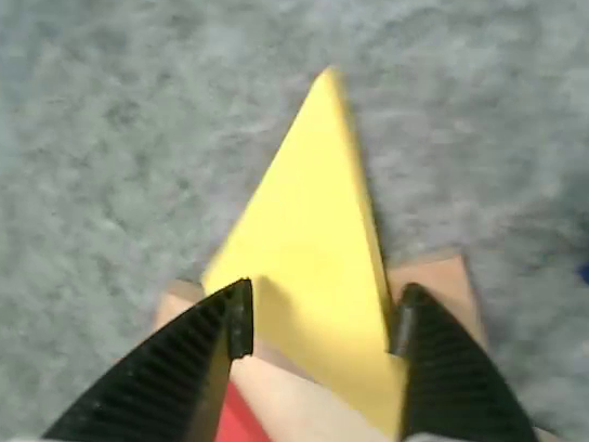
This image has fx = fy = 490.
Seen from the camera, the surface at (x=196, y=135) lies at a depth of 12.2 cm.
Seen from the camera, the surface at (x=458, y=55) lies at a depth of 10.1 cm.
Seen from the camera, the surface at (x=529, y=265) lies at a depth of 11.8 cm.
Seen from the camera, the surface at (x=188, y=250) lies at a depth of 13.9 cm.
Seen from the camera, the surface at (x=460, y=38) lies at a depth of 10.0 cm.
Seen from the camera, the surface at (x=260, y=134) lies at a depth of 11.8 cm.
